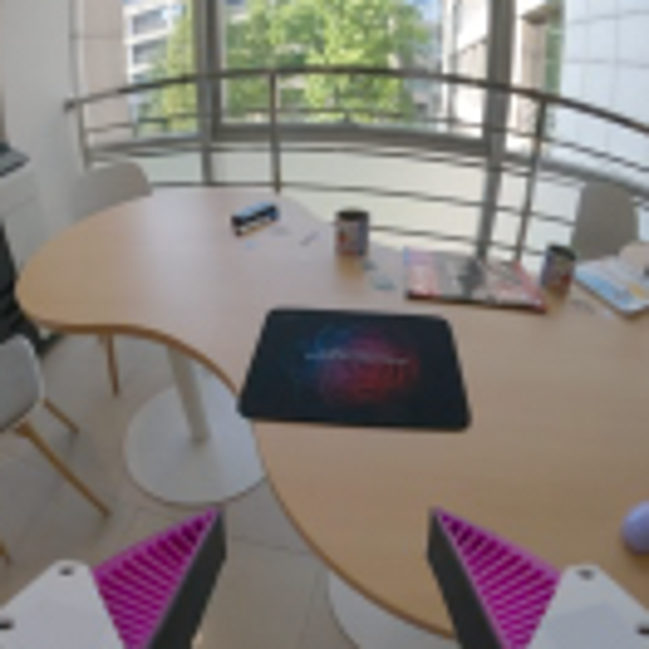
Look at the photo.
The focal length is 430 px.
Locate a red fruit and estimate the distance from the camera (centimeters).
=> not visible
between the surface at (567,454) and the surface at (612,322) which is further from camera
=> surface at (612,322)
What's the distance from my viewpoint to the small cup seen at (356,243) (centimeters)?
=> 87.9
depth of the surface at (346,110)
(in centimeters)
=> 196.3
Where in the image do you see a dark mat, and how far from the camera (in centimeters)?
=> (361,371), 59.4 centimeters
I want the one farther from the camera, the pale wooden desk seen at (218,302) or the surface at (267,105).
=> surface at (267,105)
